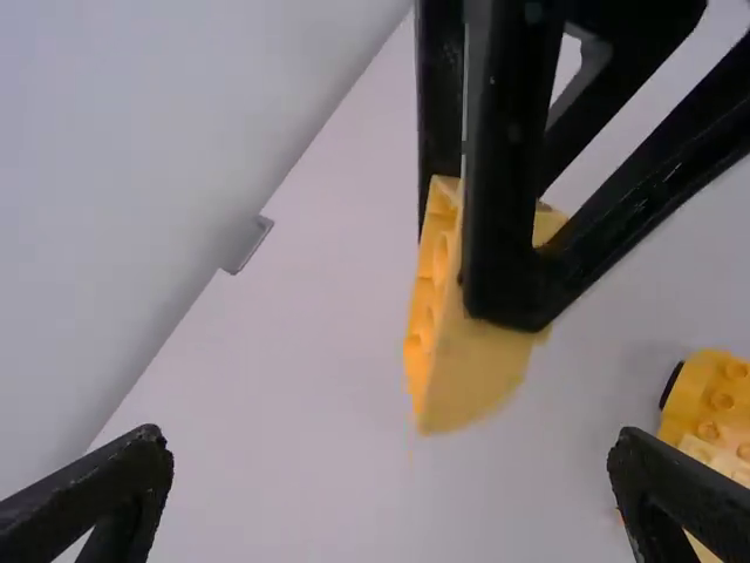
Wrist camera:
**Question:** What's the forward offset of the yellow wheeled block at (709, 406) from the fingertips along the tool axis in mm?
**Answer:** 93

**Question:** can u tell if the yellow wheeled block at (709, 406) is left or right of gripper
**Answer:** right

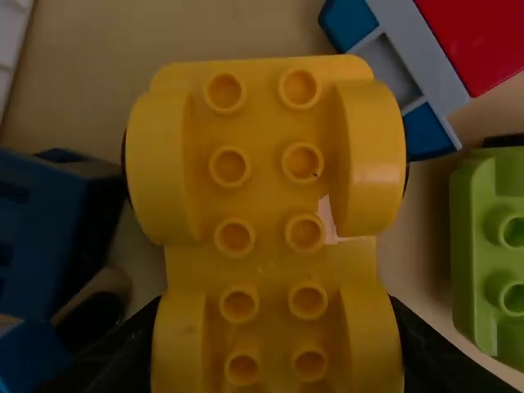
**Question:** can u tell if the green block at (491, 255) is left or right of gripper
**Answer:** right

